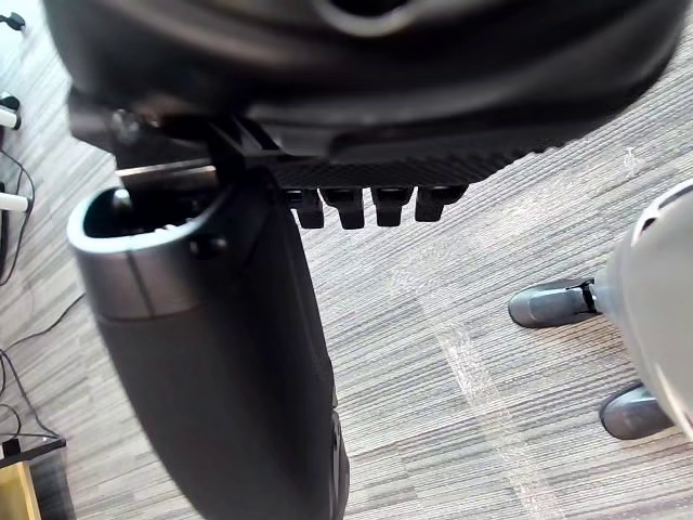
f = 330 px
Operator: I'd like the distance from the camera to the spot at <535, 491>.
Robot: 50.6 centimetres
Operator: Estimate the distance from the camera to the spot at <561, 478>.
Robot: 49.4 centimetres
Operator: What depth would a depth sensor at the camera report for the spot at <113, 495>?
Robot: 88.4 centimetres
